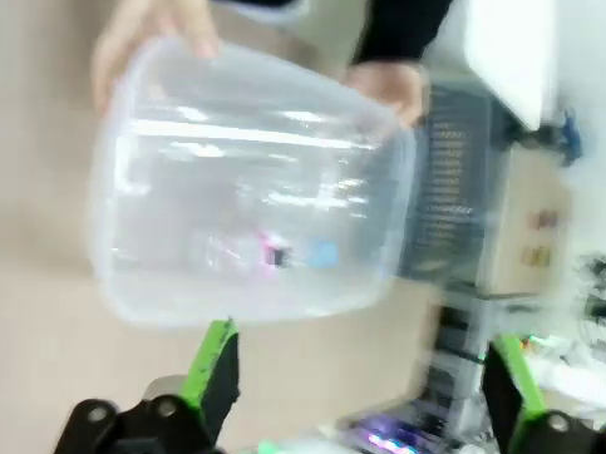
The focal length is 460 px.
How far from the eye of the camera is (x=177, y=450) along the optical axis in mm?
89

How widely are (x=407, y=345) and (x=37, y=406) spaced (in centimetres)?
74.9

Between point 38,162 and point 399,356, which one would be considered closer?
point 38,162

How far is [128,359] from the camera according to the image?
0.490 m

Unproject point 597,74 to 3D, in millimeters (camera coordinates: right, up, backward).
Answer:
(1937, 1021, -2454)

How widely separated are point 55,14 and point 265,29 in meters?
0.276

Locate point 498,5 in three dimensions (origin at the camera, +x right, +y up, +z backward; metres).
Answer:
(0.630, 0.731, -1.275)

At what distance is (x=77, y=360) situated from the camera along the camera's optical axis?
443 mm

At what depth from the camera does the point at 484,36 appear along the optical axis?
120.7 cm

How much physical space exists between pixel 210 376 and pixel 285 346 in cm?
57.7

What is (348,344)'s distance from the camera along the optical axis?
0.789 meters

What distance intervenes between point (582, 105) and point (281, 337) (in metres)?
3.145

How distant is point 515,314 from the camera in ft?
6.916

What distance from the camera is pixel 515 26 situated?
1421 mm

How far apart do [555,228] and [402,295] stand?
1975 mm

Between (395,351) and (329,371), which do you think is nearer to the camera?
(329,371)

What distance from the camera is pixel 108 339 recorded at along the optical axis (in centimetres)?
46.9

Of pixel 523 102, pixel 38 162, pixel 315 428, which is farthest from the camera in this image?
pixel 523 102

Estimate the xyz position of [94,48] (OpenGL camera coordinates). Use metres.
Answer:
(-0.218, 0.182, -0.412)

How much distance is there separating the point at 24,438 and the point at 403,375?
77.4cm

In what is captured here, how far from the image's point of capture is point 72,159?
0.418 meters

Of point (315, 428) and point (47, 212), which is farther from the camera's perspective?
point (315, 428)

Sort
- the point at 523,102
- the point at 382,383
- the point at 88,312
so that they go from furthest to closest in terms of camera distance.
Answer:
the point at 523,102, the point at 382,383, the point at 88,312
